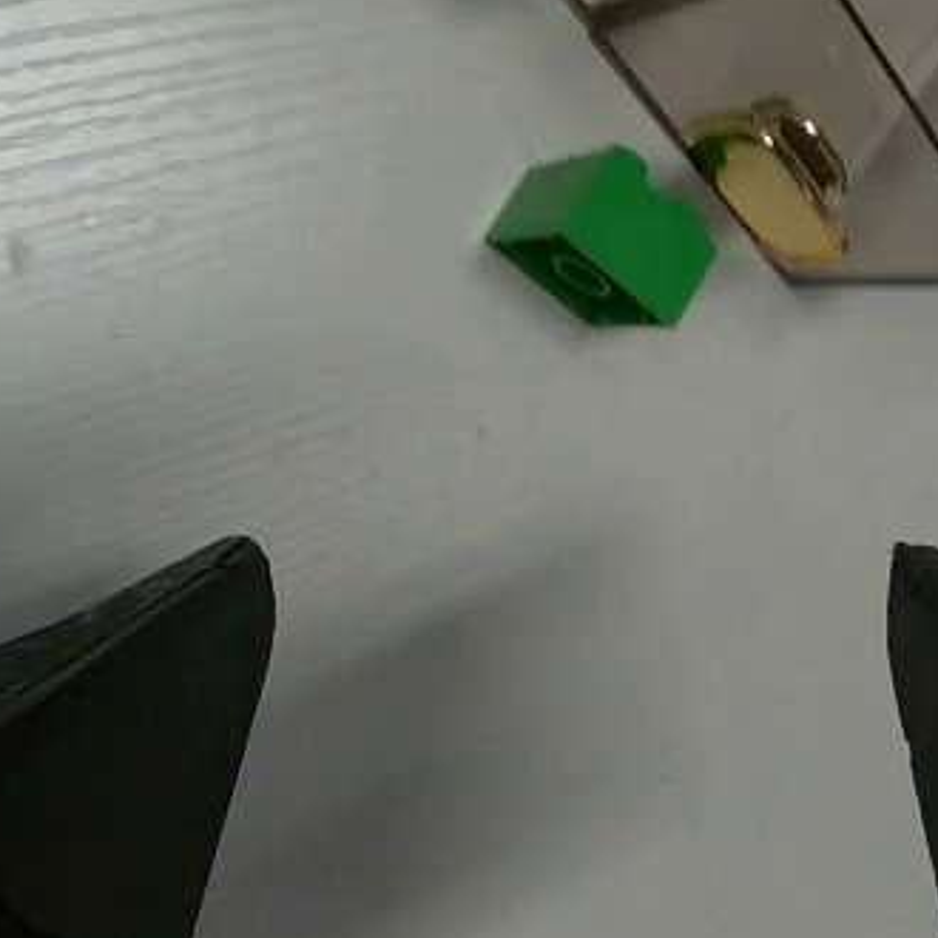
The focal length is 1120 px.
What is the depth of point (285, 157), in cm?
20.5
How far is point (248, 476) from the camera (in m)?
0.206
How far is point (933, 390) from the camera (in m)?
0.302
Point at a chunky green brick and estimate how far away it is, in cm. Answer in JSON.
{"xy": [621, 248], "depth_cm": 20.9}
